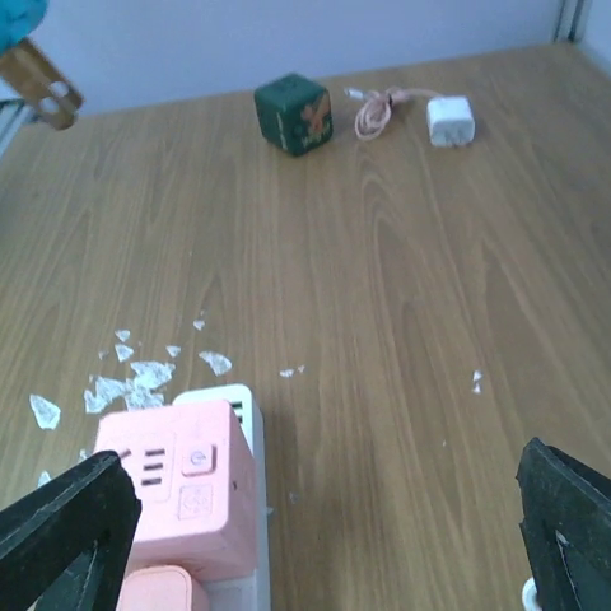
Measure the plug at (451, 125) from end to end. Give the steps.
True span ≈ 4.9 cm
Edges: (451, 97), (451, 145)
Span in the image = 145 − 97 = 48 px
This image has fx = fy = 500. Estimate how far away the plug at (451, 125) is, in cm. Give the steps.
Distance from the camera = focal length × true span ÷ span in the image = 500 × 4.9 ÷ 48 = 51.0 cm
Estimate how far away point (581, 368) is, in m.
0.315
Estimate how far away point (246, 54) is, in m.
0.640
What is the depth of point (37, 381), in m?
0.354
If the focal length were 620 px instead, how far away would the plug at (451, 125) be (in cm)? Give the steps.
Distance from the camera = focal length × true span ÷ span in the image = 620 × 4.9 ÷ 48 = 63.3 cm
